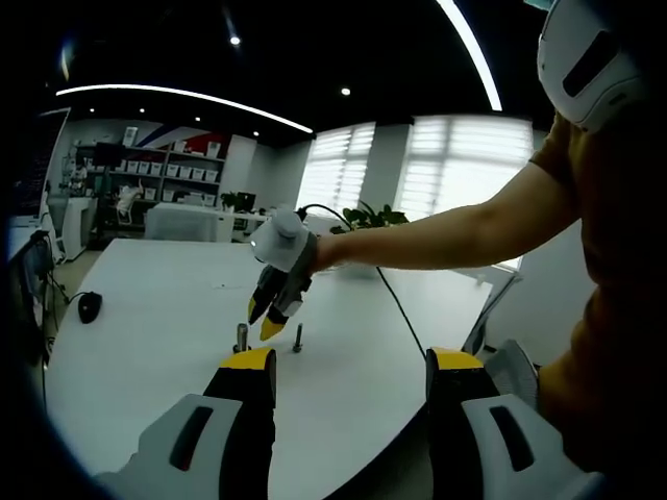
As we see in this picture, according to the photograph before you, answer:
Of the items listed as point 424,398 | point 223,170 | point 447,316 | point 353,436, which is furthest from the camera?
point 223,170

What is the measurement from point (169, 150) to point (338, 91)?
324.1cm

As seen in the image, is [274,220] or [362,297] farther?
[362,297]

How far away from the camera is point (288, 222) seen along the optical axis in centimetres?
26.0

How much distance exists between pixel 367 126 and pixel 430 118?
47.56 inches

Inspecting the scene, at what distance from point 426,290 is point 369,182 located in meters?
2.428

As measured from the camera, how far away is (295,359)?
0.369m

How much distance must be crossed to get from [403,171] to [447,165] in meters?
0.630

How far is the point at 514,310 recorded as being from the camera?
1.687m

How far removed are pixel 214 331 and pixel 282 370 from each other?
6.57 inches

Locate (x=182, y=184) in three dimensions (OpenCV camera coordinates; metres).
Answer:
(-3.157, -1.398, 3.341)

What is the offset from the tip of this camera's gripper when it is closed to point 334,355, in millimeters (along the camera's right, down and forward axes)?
(-23, 140, 294)

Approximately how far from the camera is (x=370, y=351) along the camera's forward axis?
1.482 ft

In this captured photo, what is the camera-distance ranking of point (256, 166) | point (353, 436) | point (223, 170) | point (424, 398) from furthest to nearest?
point (256, 166) > point (223, 170) > point (424, 398) > point (353, 436)

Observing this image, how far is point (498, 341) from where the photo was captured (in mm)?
1763

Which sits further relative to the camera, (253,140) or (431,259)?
(253,140)

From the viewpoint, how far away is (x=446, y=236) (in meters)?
0.273

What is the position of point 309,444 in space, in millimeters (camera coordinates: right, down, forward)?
(-43, 232, 197)

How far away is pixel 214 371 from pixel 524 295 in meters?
2.420

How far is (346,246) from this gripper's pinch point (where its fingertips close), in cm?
21.3

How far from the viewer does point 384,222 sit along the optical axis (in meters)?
1.093

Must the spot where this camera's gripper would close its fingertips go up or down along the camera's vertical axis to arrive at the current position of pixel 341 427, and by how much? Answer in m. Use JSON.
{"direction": "down", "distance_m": 0.176}

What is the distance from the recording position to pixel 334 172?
3.803m

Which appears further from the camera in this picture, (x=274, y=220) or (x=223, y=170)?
(x=223, y=170)

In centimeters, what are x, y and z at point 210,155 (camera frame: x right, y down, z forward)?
(-276.6, -207.7, 363.0)

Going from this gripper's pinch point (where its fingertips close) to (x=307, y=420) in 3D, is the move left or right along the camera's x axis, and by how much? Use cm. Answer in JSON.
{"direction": "left", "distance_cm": 5.2}

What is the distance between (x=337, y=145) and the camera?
148.92 inches
